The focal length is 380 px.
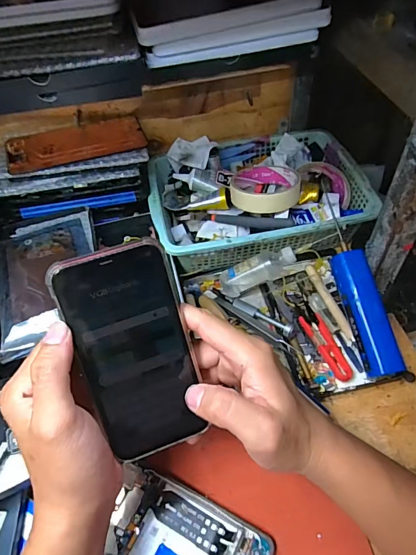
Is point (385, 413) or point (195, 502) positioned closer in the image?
point (195, 502)

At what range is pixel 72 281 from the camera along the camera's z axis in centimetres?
24.4

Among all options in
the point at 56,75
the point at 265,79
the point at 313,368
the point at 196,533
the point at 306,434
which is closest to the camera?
the point at 306,434

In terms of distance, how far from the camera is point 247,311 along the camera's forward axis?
0.44 meters

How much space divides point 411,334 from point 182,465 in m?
0.36

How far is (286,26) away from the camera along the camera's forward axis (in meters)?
0.38

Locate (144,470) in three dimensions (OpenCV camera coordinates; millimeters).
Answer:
(-58, 176, 350)

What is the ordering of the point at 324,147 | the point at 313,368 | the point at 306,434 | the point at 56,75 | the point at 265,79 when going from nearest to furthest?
the point at 306,434
the point at 56,75
the point at 313,368
the point at 265,79
the point at 324,147

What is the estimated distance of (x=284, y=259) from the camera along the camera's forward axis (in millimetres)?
439

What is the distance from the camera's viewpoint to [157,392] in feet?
0.91

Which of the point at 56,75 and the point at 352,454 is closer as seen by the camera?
the point at 352,454

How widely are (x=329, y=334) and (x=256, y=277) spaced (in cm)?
10.8

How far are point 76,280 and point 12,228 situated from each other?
27.1 cm

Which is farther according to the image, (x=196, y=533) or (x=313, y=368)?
(x=313, y=368)

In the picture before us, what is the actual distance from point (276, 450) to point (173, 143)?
0.42m

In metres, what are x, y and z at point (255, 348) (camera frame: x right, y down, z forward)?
(0.033, 0.049, 0.264)

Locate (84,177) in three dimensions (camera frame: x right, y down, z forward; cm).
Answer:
(-14.4, -11.6, 44.7)

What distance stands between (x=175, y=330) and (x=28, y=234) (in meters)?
0.28

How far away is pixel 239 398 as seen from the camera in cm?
24.4

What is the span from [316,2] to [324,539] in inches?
18.72

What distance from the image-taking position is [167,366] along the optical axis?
274 mm

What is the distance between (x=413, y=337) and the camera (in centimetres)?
52.2

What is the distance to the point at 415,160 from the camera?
0.30m
